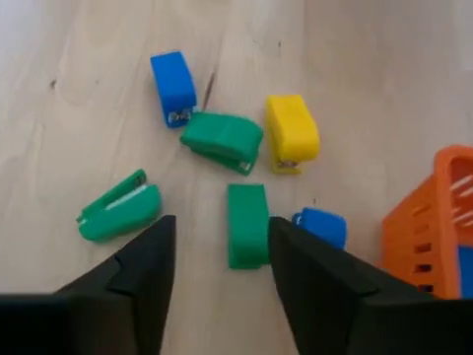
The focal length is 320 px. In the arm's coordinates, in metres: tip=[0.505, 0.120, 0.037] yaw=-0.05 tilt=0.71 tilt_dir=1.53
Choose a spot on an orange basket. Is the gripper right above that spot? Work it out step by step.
Orange basket: pixel (460, 207)
Where the gripper would land: (217, 250)
Error right in the image: about 0.102 m
Error up in the image: about 0.015 m
Image right, in the arm's axes = (cos(yaw), sin(yaw)) = (cos(-0.05), sin(-0.05)) = (0.999, -0.050)
Image up, in the arm's axes = (-sin(yaw), cos(yaw)) = (0.050, 0.999)
Move = error right * image right + error up * image up = 0.102 * (0.999, -0.050) + 0.015 * (0.050, 0.999) = (0.103, 0.010) m
Target = tip + move = (0.505, 0.120) + (0.103, 0.010) = (0.608, 0.130) m
Distance to move = sqrt(0.103^2 + 0.010^2) = 0.103 m
Lined up (within 0.02 m)? 0.103 >= 0.02, so no
